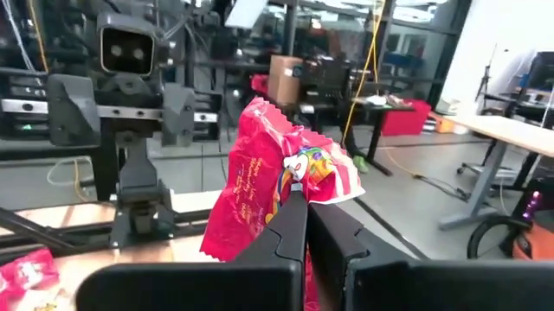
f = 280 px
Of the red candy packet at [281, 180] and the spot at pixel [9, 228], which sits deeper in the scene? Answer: Out of the red candy packet at [281, 180] and the spot at pixel [9, 228], the one further from the camera is the spot at pixel [9, 228].
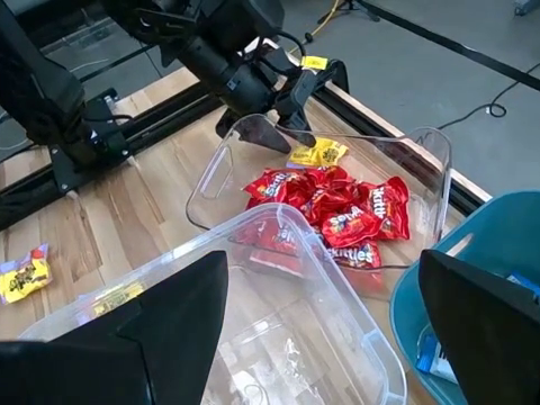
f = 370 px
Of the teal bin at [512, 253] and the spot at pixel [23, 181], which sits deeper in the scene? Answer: Out of the teal bin at [512, 253] and the spot at pixel [23, 181], the one further from the camera is the spot at pixel [23, 181].
